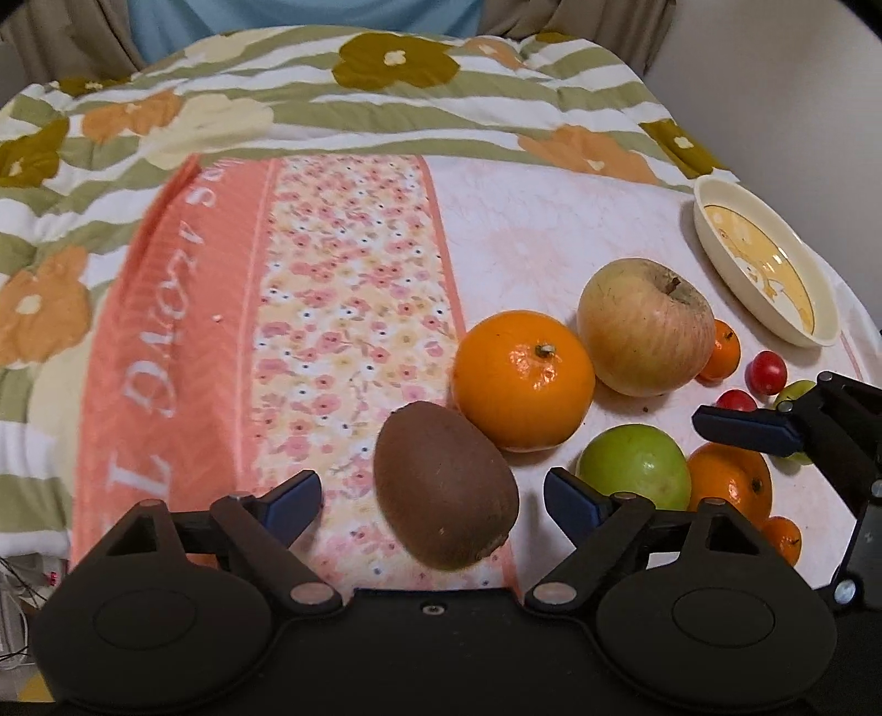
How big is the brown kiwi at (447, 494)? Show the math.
Physical size: about 6.4 cm
Opposite edges: (398, 410), (484, 556)
Size in the image = sqrt((484 - 398)^2 + (556 - 410)^2) = 169 px
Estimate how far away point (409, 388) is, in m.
0.191
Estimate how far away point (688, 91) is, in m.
0.872
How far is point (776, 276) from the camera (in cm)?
28.6
